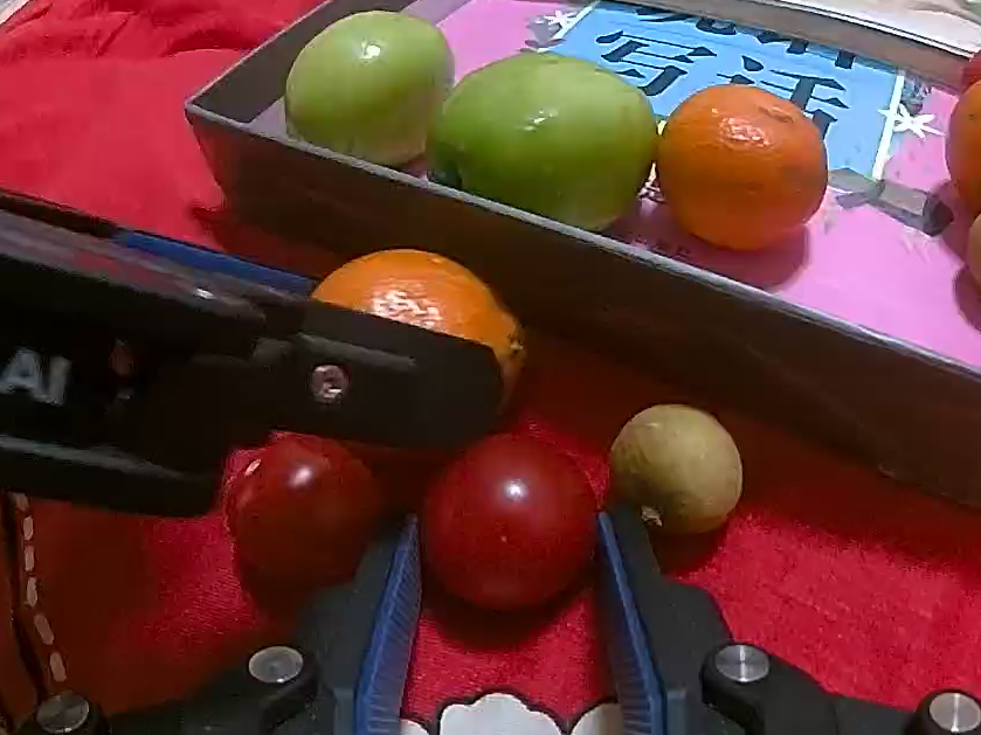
Q: Which direction, left or right as seen by the camera, moves the small brown fruit at [672, 455] horizontally farther from the cherry tomato at [510, 518]?
A. left B. right
A: B
Q: If this photo were cropped to just its left half, would most of the small brown fruit at [672, 455] survive the crop?
A. no B. yes
A: A
